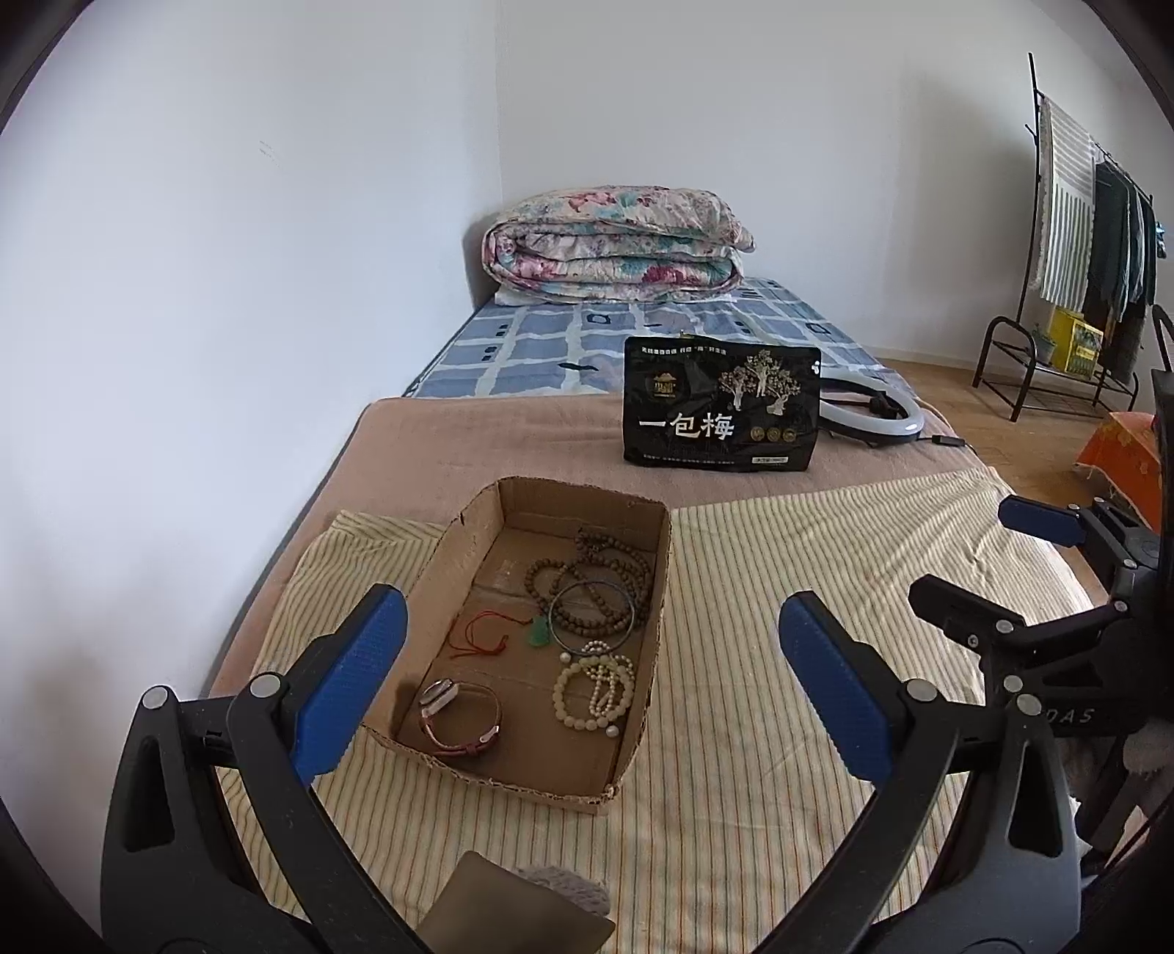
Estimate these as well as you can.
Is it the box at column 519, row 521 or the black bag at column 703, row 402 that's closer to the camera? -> box
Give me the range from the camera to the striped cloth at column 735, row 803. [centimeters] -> 23
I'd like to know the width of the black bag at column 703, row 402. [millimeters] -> 149
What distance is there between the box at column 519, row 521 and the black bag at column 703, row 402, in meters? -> 0.25
